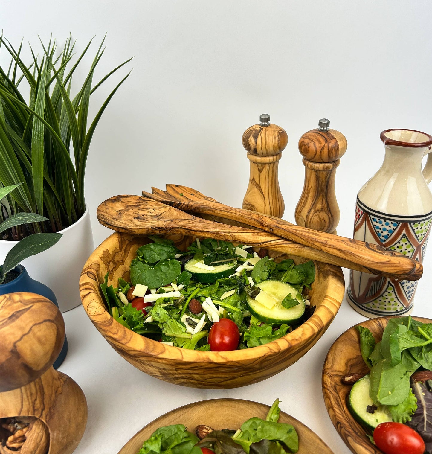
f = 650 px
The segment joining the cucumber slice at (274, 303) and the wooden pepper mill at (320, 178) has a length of 0.149 m.
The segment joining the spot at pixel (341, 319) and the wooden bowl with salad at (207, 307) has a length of 0.155 m.
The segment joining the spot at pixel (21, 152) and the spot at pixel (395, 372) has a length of 0.384 m.
